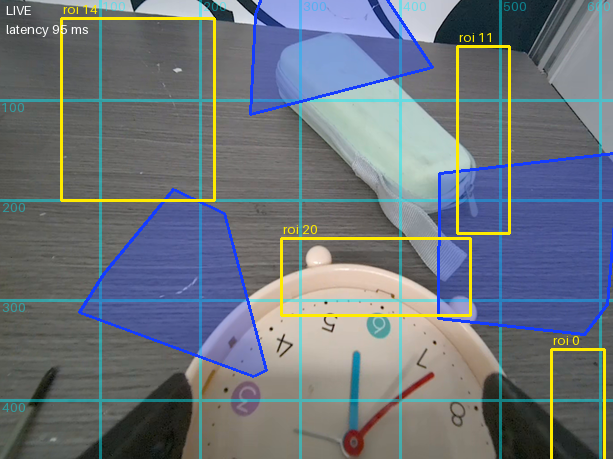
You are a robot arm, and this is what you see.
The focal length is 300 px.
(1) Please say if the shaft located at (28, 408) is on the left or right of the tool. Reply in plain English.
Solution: Left, no doubt.
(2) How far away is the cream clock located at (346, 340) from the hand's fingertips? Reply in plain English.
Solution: I estimate 3.3 centimetres.
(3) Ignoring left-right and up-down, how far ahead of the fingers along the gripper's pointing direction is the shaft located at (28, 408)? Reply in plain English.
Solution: Roughly 1.4 centimetres.
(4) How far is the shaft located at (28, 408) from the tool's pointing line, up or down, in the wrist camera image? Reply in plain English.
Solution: Shift 3.4 centimetres down to line up.
